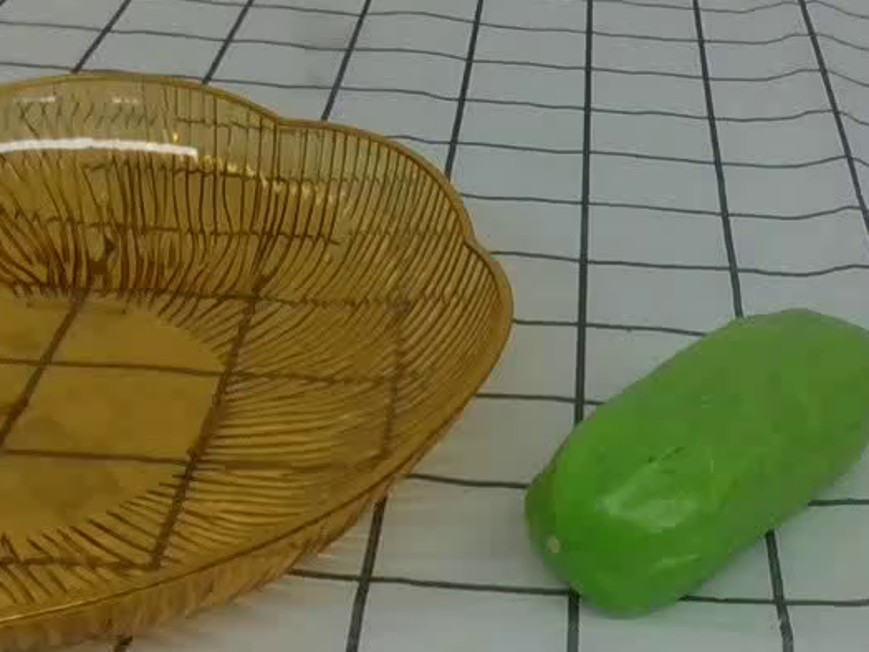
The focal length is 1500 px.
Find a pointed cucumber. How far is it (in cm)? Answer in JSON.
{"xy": [705, 454], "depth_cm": 32.2}
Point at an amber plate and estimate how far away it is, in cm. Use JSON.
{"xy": [14, 351], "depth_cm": 40.8}
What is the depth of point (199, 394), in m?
0.398
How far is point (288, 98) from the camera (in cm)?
56.0
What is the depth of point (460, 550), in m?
0.354
